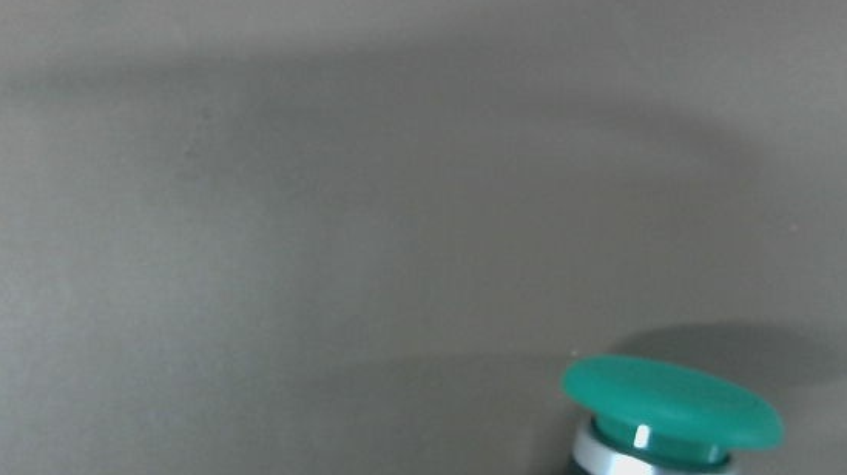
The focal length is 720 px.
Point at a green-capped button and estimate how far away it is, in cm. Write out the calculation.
Location: (668, 412)
Endpoints: (568, 393), (782, 436)
Apparent size = √((782 − 568)² + (436 − 393)²) = 218 px
Real size ≈ 3.8 cm
Distance = focal length × real size / apparent size = 720 × 3.8 / 218 = 12.6 cm
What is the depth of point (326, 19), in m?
0.14
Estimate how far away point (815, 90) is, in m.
0.14
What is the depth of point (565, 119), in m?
0.14
